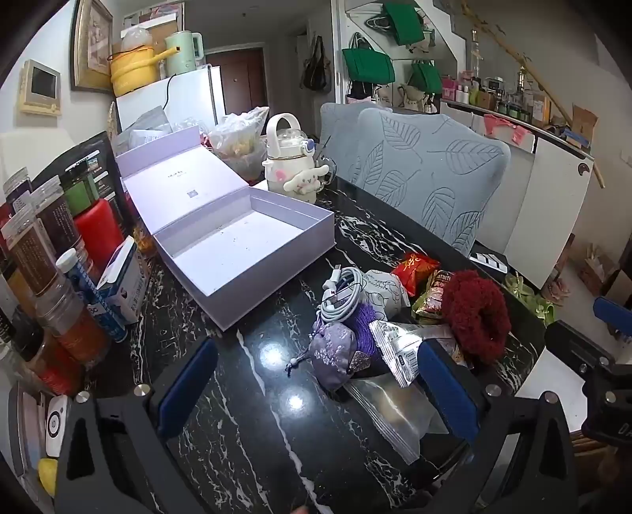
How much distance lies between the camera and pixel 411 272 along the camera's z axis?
29.0 centimetres

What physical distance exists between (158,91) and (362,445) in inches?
50.79

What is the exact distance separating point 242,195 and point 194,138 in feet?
0.771

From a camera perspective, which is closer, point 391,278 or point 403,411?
point 403,411

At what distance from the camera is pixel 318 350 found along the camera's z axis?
20.3 cm

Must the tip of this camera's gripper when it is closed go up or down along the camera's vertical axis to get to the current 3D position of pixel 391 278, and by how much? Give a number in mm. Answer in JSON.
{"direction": "up", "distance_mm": 22}

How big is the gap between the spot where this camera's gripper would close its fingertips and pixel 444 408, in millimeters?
79

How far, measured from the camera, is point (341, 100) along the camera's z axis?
1.702 metres

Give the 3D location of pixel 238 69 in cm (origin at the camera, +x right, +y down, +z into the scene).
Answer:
(-119.6, -309.7, 270.9)

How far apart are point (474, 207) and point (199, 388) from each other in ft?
1.697

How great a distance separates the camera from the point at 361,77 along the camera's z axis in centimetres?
145.0

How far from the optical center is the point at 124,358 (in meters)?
0.229

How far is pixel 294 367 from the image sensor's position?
9.23 inches

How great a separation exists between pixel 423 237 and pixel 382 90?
207.6 centimetres

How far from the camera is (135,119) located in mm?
702

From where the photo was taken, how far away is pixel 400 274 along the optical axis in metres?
0.301

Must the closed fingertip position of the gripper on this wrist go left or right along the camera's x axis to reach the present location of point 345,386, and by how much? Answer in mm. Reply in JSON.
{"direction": "right", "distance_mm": 27}

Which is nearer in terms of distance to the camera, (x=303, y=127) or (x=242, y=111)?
(x=303, y=127)

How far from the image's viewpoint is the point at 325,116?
3.198 ft

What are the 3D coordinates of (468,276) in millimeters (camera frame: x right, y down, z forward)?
(149, 9, 202)

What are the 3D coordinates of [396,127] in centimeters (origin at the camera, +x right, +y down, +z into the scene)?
(21.8, -37.5, 54.3)

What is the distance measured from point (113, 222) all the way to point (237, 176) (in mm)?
275

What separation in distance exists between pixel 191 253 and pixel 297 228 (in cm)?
19.6

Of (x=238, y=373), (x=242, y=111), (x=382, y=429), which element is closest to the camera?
(x=382, y=429)

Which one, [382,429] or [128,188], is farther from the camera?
[128,188]

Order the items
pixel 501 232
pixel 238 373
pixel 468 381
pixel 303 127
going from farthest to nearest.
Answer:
pixel 303 127 > pixel 501 232 > pixel 238 373 > pixel 468 381

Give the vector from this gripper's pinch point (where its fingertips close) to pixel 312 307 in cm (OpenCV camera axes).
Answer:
(-0.3, 1.4, 16.5)
